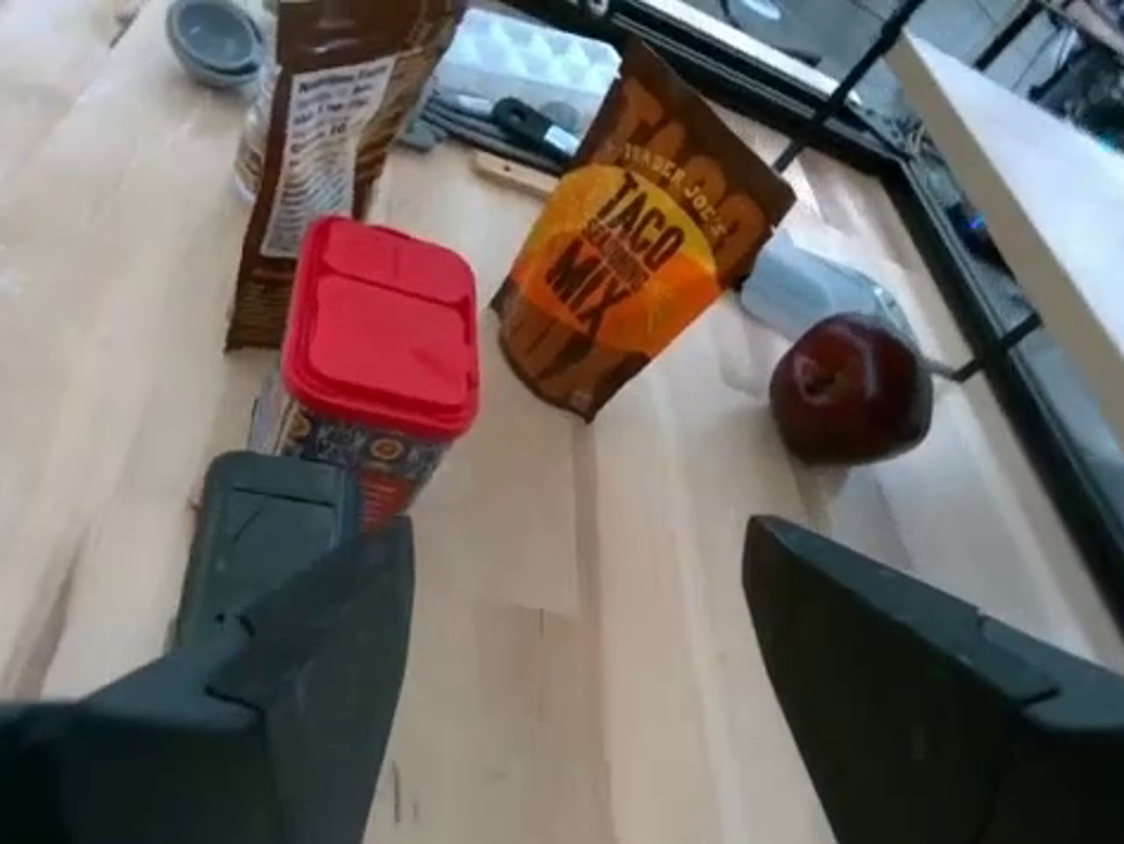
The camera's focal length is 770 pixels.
- Which side edge of the image is the red apple-like ball close to, right or left?
1) left
2) right
- 2) right
- If I nudge the packet seen at <668, 203> closer to the red apple-like ball, which way does it travel in the photo, left or right?
1) left
2) right
- 2) right
- If pixel rows were numbered from the bottom of the photo upward, which of the packet seen at <668, 203> or the red apple-like ball would sit on a higher-numbered row?
1) the red apple-like ball
2) the packet
- 2) the packet
